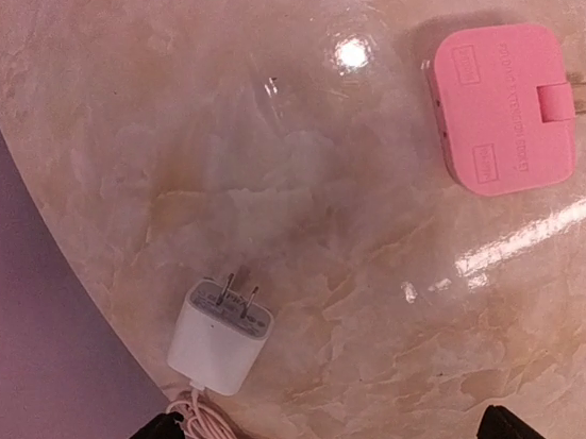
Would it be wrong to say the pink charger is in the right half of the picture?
No.
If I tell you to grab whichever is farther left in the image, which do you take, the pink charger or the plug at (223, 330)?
The plug.
